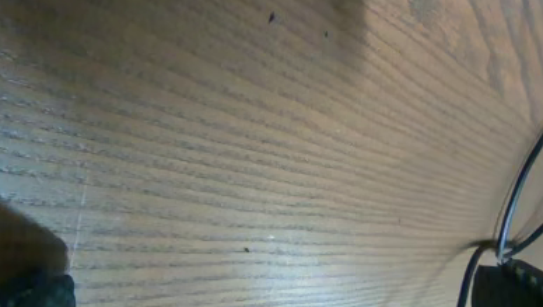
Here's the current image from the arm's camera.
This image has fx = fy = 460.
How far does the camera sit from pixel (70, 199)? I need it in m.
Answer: It's about 0.094 m away.
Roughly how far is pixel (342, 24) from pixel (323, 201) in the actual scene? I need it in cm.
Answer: Estimated: 6.2 cm.
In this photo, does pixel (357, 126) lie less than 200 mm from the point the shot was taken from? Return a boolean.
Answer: True
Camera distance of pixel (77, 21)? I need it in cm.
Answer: It's about 7.9 cm away.
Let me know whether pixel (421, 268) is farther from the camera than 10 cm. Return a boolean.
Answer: True
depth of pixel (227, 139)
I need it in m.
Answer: It's roughly 0.116 m from the lens.
